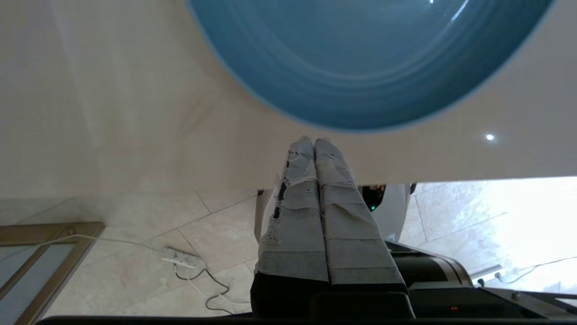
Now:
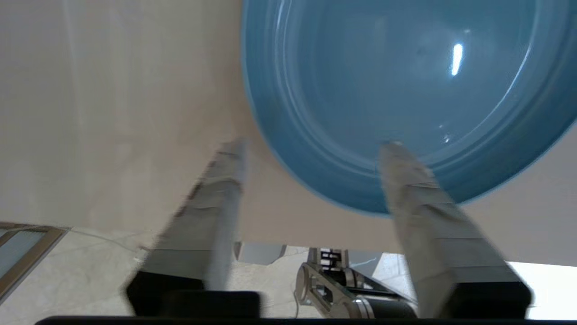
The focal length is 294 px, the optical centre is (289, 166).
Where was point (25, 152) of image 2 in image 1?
out of view
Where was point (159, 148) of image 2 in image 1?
[125, 98]
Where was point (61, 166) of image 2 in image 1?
[35, 132]
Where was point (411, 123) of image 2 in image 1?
[379, 27]
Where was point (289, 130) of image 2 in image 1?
[247, 51]
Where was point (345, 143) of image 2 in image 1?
[311, 60]
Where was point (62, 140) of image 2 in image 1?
[29, 103]
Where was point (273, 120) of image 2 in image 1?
[227, 40]
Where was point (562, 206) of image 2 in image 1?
[567, 104]
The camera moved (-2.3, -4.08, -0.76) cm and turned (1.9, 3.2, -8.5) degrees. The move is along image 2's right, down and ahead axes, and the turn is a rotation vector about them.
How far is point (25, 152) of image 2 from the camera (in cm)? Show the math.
Match in image 1: out of view, so can't triangulate
Depth by eye ≈ 18.1 cm
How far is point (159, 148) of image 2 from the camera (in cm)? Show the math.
Match in image 1: (125, 98)
Lens distortion: small
With the camera's turn undone = (125, 98) rotated by (-1.9, -3.2, 8.5) degrees = (116, 81)
Shift in y = 81 - 148 = -67 px
Pixels from centre = 81 - 166 = -85 px
Depth = (focal length × move down - pixels from centre × move ahead) / shift = (294 × (-4.08) - (-85) × (-0.76)) / (-67) = (-1199.52 - 64.6) / (-67) = -1264.12 / (-67) = 18.9 cm
